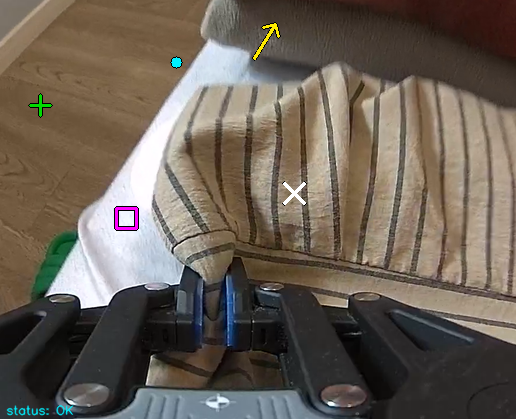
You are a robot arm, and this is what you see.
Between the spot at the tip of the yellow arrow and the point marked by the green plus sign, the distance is 32.5 inches.
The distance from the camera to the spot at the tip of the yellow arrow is 9.0 inches.
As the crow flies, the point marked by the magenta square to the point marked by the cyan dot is 32.8 inches.
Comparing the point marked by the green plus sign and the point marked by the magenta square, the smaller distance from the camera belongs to the point marked by the magenta square.
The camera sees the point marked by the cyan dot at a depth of 37.9 inches.
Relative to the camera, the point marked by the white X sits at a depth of 6.5 inches.
